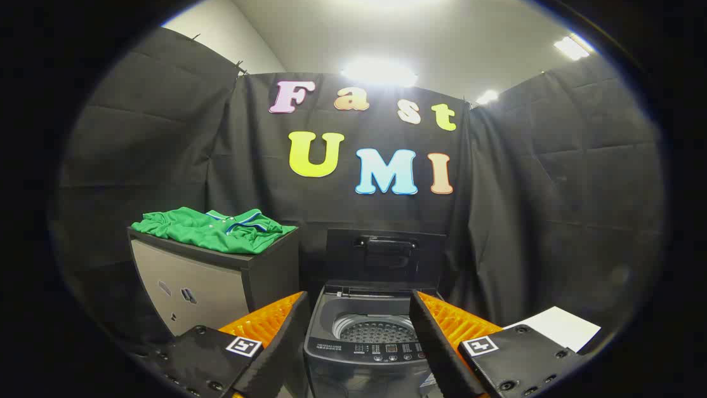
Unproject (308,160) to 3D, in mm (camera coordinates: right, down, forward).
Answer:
(-252, -251, 1134)

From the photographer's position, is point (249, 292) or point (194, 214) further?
point (194, 214)

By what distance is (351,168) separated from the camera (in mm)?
1157

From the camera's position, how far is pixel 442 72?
1.752 m

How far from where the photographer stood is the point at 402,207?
1160 mm

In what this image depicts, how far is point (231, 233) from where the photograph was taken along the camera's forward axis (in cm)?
32.0

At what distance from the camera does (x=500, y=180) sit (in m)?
0.975

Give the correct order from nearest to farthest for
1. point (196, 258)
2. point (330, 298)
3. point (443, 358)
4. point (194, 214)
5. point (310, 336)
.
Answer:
point (443, 358) → point (196, 258) → point (310, 336) → point (194, 214) → point (330, 298)

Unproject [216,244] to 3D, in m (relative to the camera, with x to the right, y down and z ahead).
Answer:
(-0.228, 0.081, 0.282)

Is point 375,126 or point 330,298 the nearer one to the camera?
point 330,298

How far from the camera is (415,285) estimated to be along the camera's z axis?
0.549 meters

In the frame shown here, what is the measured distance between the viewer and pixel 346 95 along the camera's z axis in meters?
1.222

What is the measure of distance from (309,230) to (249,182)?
0.451 m

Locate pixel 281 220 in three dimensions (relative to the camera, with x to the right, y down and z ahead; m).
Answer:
(-0.385, 0.127, 1.058)

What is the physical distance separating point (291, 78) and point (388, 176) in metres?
1.032

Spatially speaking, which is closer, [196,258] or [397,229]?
[196,258]

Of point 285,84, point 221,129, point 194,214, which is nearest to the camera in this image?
point 194,214

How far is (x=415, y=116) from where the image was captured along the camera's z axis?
128.4 cm

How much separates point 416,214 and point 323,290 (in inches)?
31.20

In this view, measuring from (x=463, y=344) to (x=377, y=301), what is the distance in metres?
0.547

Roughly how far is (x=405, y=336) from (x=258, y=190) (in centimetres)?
103.2

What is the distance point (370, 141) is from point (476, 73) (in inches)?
71.05

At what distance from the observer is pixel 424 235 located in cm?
54.7
